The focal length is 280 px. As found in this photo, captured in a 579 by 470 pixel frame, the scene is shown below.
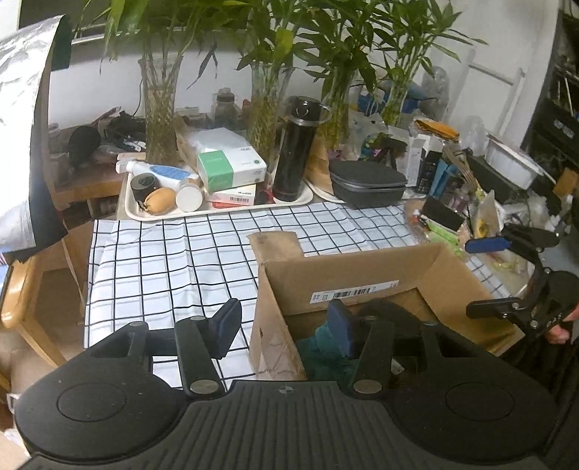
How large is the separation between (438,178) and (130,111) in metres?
1.18

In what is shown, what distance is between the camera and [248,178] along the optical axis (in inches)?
22.88

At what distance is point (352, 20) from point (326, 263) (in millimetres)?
692

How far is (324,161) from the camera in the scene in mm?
649

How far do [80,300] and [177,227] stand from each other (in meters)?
0.64

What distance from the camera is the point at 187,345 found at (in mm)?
77

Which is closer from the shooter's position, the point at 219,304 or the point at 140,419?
the point at 140,419

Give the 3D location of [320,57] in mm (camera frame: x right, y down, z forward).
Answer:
(81, -457, 598)

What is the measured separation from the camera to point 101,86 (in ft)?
2.60

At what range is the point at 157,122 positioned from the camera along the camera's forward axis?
1.801 ft

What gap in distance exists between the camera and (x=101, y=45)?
681 millimetres

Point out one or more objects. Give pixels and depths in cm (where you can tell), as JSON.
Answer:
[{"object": "white tray", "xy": [221, 210], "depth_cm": 55.4}, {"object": "open cardboard box", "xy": [362, 269], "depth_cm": 30.1}, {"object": "wooden chair", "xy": [32, 277]}, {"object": "black flask", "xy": [295, 154], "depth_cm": 58.2}, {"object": "grey case", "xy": [366, 180], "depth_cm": 64.8}]

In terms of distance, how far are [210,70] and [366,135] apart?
0.68m

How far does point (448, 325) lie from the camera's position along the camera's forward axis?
1.065 ft

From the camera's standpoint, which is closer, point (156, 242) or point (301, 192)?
point (156, 242)

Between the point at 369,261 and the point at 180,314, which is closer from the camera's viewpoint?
the point at 369,261

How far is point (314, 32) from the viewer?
600 millimetres

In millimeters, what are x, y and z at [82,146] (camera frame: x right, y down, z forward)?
(-678, -298, 680)
